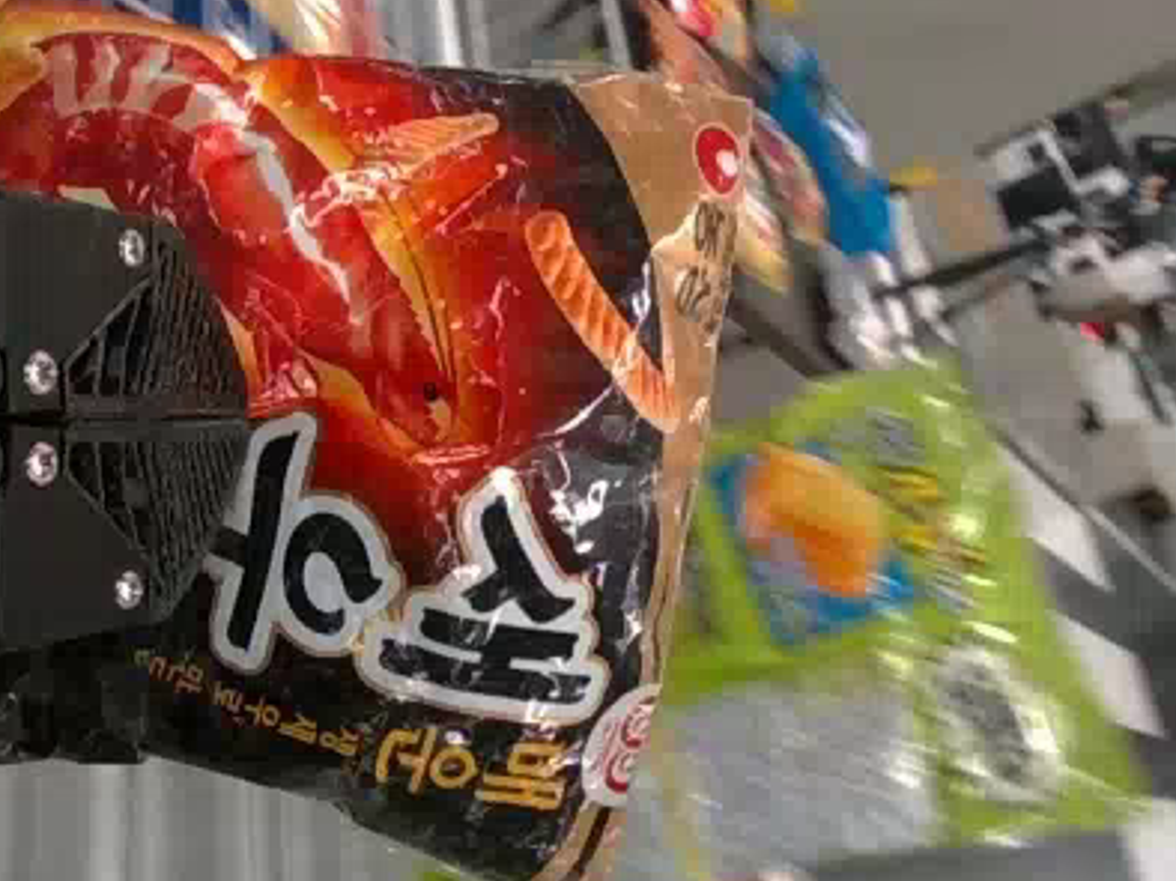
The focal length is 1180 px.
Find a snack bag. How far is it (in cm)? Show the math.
Location: (870, 604)
Opposite edges: (772, 419), (936, 840)
Size in pixels = sqrt((936 - 772)**2 + (840 - 419)**2) = 452 px
Physical size ~ 14.2 cm
Distance from the camera = focal length * physical size / size in pixels = 1180 * 14.2 / 452 = 37.1 cm
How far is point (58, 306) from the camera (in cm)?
12.7
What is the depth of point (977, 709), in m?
0.355
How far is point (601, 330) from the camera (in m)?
0.192
